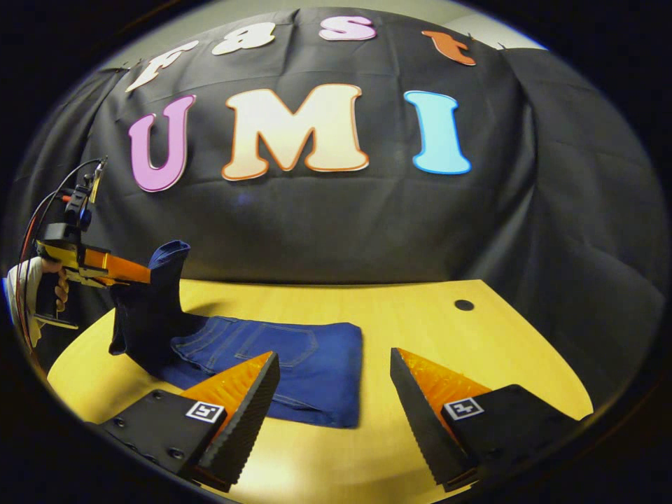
Which of the jeans near <286, 364> and the yellow wooden table near <484, 329> is the camera farther from?
=> The yellow wooden table.
In terms of depth, which comes first from the camera: the spot at pixel <258, 404> or the spot at pixel <271, 340>?
=> The spot at pixel <258, 404>.
I'd like the distance from the camera to the spot at pixel <318, 248>. [centimetres]
=> Approximately 60.8 cm.
how far the yellow wooden table near <484, 329> from the jeans near <286, 364>
[centimetres]
=> Approximately 42.0 cm.
